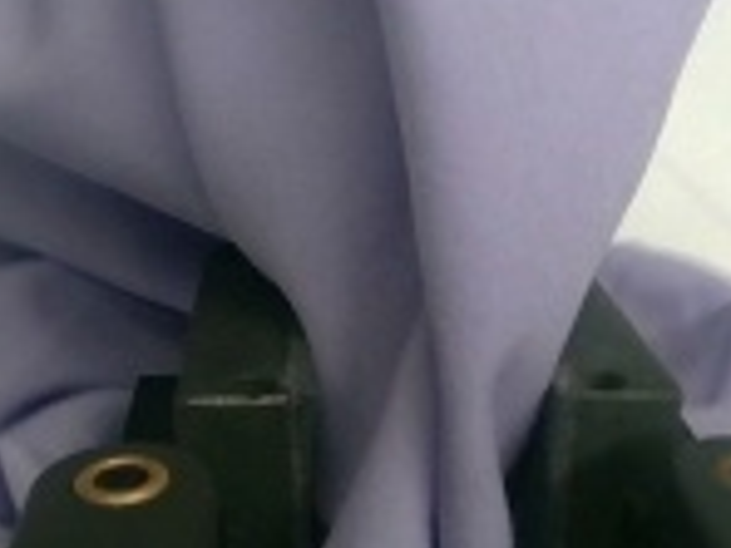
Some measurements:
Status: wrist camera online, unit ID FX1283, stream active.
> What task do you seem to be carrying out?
I seem to be gripping or handling a piece of soft fabric.
> What depth does the camera see the spot at (27,244) at? (in mm) Say it as you would aloud.
one hundred twenty-one millimetres
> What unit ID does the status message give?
The unit ID is FX1283.
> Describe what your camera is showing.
A piece of lilac fabric hangs in folds between two dark gripper fingers, with more of the fabric behind them and a pale surface visible at the right.
> Depth estimate for the lilac garment seen at (269,41), please. (in mm) Say it as you would aloud.
ninety-five millimetres
> How far is it from the spot at (535,515) over to the spot at (718,204)? (in mm) Say it as you would aloud.
one hundred forty-seven millimetres
